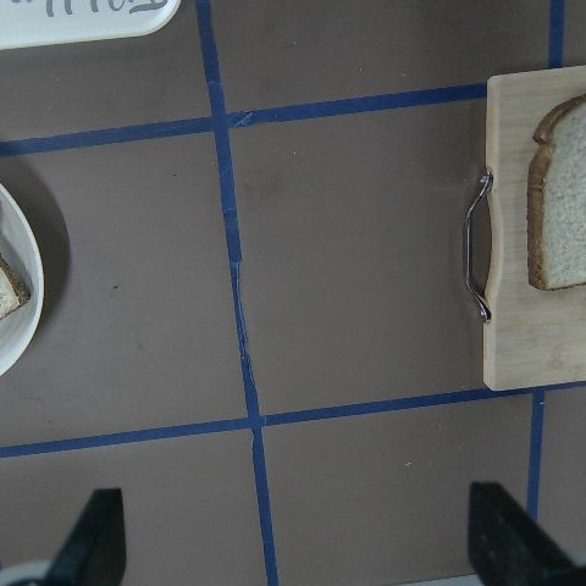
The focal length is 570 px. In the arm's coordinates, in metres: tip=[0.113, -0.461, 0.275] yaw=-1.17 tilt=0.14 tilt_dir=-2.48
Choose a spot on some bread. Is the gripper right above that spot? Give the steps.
Bread: pixel (582, 176)
Going straight down, the gripper lands at: (253, 280)
Offset right in the image: about 0.228 m
Offset up in the image: about 0.074 m
Image right, in the arm's axes = (cos(yaw), sin(yaw)) = (cos(-1.17), sin(-1.17)) = (0.390, -0.921)
Image up, in the arm's axes = (-sin(yaw), cos(yaw)) = (0.921, 0.390)
Move = offset right * image right + offset up * image up = 0.228 * (0.390, -0.921) + 0.074 * (0.921, 0.390) = (0.157, -0.181) m
New position = tip + move = (0.113, -0.461) + (0.157, -0.181) = (0.270, -0.642) m
Length of the move = sqrt(0.157^2 + (-0.181)^2) = 0.240 m
Lined up (within 0.02 m)? 0.240 >= 0.02, so no
